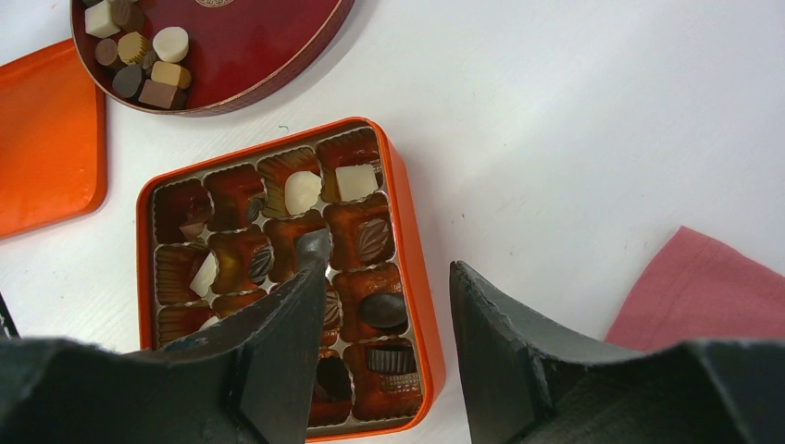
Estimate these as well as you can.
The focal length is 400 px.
**Question:** Which direction, right or left, would a camera pan that heads away from the red plate located at x=260, y=39?
**Answer:** right

**Question:** Where should a robot be, right or left of the red plate located at x=260, y=39, to pull it away from the side edge of the picture it's nearest?
**Answer:** right

